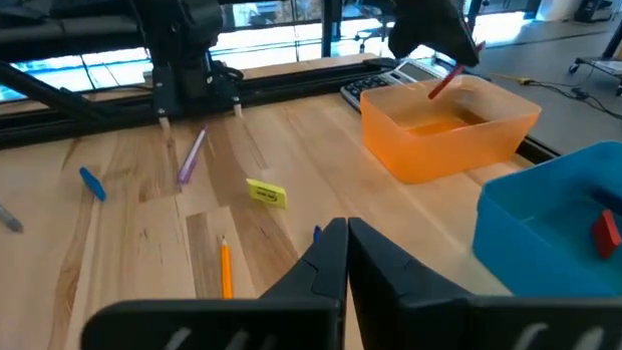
The orange pencil near (x=225, y=267) appears at a camera distance of 27.1 cm.
Measured point to point, the orange pencil near (x=225, y=267) and the yellow-green eraser near (x=267, y=193) are 9.1 cm apart.
In the real scene, point (x=364, y=111) and point (x=210, y=144) are separated by 20.7 cm, point to point.
From the lens, the yellow-green eraser near (x=267, y=193) is about 33.6 cm away.
